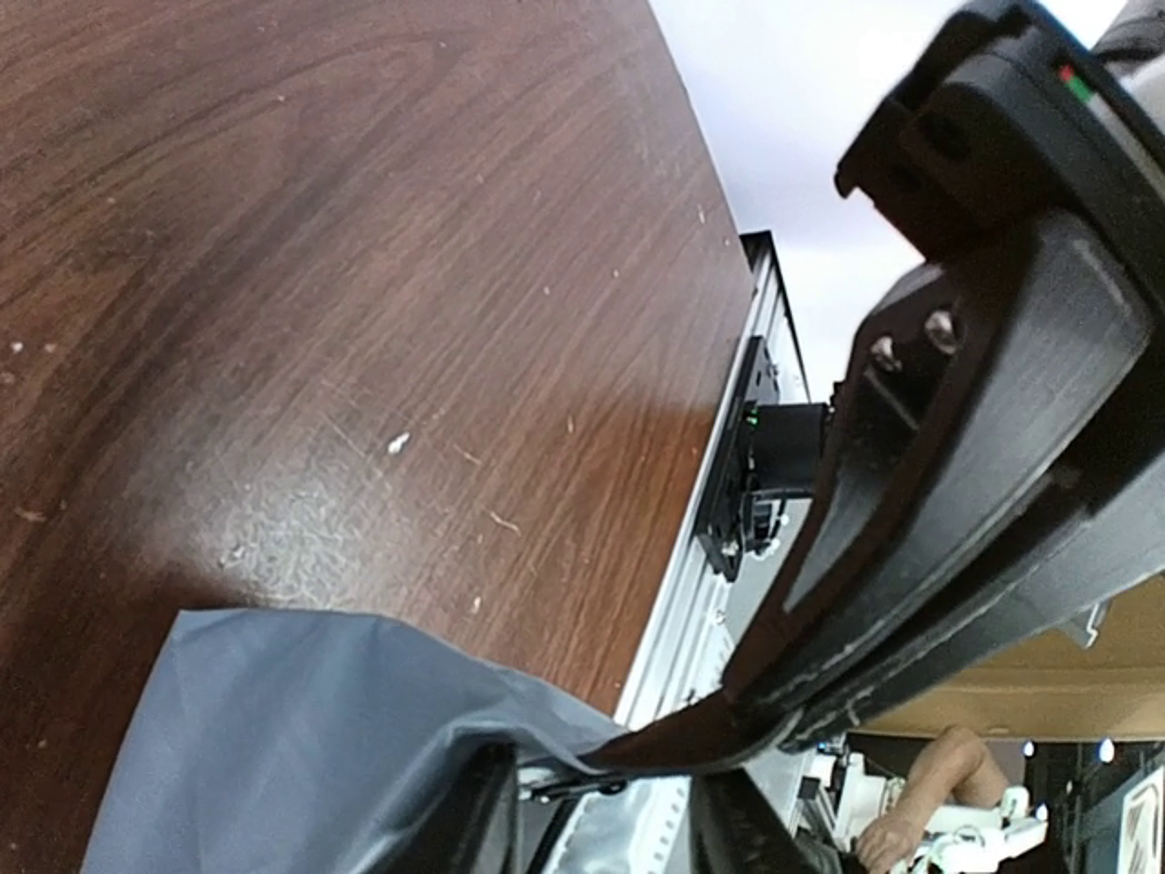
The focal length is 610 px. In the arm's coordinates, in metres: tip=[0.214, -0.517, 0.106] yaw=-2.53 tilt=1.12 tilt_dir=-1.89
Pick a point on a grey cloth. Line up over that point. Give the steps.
Grey cloth: at (297, 738)
Spot straight below the gripper: (605, 772)
Offset right in the picture ~ -0.029 m
Offset up in the picture ~ 0.002 m
Picture right, in the arm's axes = (cos(yaw), sin(yaw)) = (cos(-2.53), sin(-2.53)) = (-0.819, -0.574)
Picture up, in the arm's axes = (-sin(yaw), cos(yaw)) = (0.574, -0.819)
Move = offset right * picture right + offset up * picture up = -0.029 * (-0.819, -0.574) + 0.002 * (0.574, -0.819) = (0.025, 0.015) m
Target = tip + move = (0.214, -0.517) + (0.025, 0.015) = (0.239, -0.502) m
Length of the move = sqrt(0.025**2 + 0.015**2) = 0.029 m
Lined up before moving (within 0.02 m)? 0.029 >= 0.02, so no
